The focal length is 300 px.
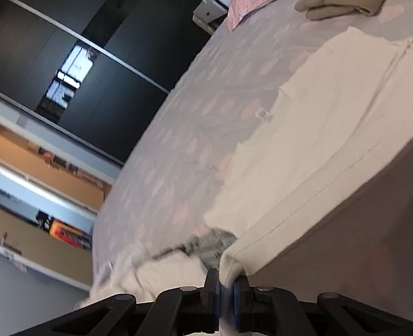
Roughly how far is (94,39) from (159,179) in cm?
186.8

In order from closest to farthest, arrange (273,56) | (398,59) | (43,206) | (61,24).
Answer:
(398,59) < (273,56) < (61,24) < (43,206)

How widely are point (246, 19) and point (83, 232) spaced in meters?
3.293

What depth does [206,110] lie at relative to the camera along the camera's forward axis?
1.005 meters

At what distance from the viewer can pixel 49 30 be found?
83.72 inches

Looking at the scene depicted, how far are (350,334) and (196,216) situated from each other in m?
0.626

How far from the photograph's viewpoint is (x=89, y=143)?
7.993 feet

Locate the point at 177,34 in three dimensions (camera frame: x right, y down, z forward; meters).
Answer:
(-0.262, -1.165, 2.424)

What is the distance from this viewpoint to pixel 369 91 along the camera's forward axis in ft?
1.382

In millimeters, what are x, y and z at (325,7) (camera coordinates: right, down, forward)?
(294, -427, 651)

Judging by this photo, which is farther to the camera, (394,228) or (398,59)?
(398,59)

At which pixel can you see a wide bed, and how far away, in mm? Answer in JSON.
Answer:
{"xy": [186, 129], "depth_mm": 1066}

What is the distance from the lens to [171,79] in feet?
8.167

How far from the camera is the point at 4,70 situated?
2077 mm

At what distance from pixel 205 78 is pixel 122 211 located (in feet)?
2.162

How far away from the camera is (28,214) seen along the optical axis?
353.0 centimetres

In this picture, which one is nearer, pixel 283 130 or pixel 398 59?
pixel 398 59

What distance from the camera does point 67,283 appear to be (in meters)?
1.885
